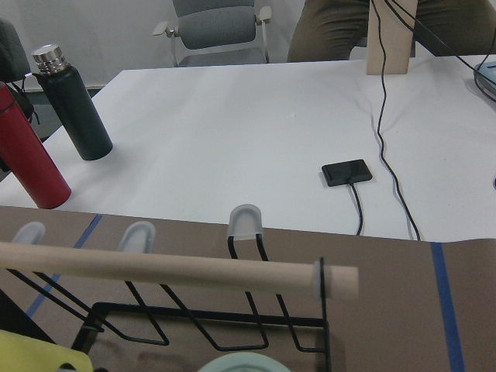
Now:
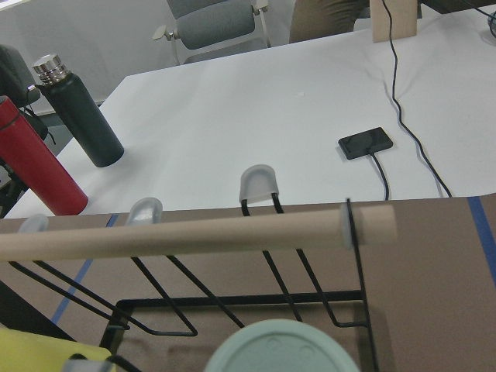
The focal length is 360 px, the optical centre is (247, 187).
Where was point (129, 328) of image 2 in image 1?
[102, 330]
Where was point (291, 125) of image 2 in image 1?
[279, 144]
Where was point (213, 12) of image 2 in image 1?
[216, 16]
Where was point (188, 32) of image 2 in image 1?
[189, 31]
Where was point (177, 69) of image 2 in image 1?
[175, 71]
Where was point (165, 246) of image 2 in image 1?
[158, 276]
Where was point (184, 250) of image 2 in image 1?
[175, 282]
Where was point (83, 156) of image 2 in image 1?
[70, 146]
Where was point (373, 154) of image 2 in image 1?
[353, 184]
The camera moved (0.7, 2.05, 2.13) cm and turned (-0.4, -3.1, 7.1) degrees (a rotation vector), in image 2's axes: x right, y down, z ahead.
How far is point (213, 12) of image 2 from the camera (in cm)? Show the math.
Same point in image 1: (216, 16)
Lens distortion: small
Without the rotation = (216, 16) rotated by (0.4, 3.1, -7.1) degrees = (214, 18)
Parallax in y = 18 − 12 = 6 px, too small to triangulate
Depth ≈ 188.8 cm
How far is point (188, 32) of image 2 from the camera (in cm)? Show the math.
Same point in image 1: (189, 31)
Lens distortion: small
Without the rotation = (189, 31) rotated by (0.4, 3.1, -7.1) degrees = (190, 37)
Parallax in y = 37 − 32 = 5 px, too small to triangulate
Depth ≈ 193.8 cm
